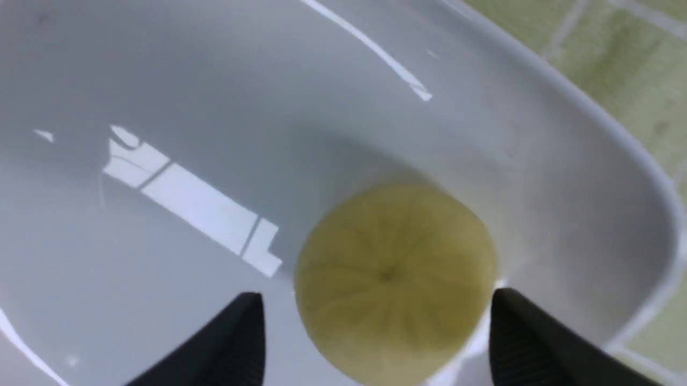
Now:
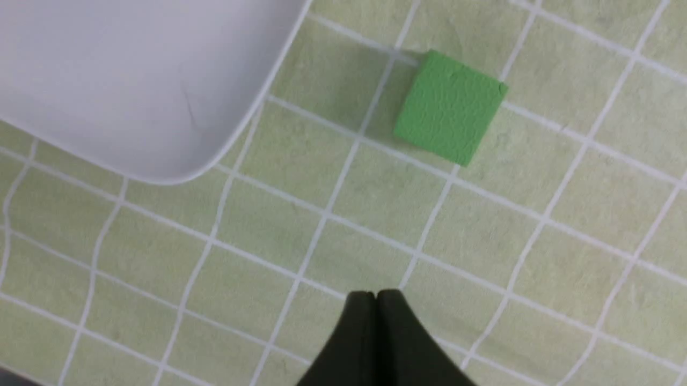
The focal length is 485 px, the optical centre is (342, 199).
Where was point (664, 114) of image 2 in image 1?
out of view
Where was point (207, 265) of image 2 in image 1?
out of view
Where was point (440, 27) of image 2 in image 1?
out of view
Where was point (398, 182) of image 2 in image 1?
out of view
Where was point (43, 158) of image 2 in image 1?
out of view
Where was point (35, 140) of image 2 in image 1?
out of view
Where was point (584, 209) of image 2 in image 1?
out of view
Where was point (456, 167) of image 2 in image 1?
out of view
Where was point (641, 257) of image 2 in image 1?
out of view
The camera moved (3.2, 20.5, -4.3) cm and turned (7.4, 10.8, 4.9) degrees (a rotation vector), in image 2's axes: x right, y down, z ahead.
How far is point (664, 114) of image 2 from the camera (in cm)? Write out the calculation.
In image 1: out of view, so can't triangulate
Depth by eye ≈ 21.4 cm
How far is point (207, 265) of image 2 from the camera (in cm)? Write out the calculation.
In image 1: out of view, so can't triangulate
Depth by eye ≈ 24.6 cm
